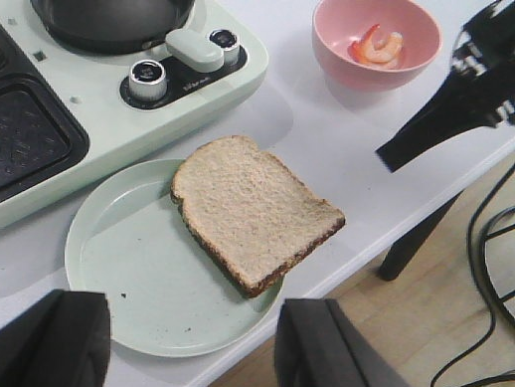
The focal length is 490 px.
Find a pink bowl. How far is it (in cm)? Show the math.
Position in the image: (341, 22)
Opposite edges: (312, 45), (440, 45)
Span in pixels = 440 − 312 = 128 px
Actual span ≈ 13.1 cm
Distance from the camera = focal length × actual span ÷ span in pixels = 490 × 13.1 ÷ 128 = 50.1 cm
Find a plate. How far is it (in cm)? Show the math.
Position in the image: (131, 251)
Opposite edges: (96, 189), (226, 345)
Span in pixels = √((226 − 96)² + (345 − 189)²) = 203 px
Actual span ≈ 17.5 cm
Distance from the camera = focal length × actual span ÷ span in pixels = 490 × 17.5 ÷ 203 = 42.2 cm
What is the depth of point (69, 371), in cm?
8.4
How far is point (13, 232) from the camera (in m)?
0.430
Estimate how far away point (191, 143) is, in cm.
49.4
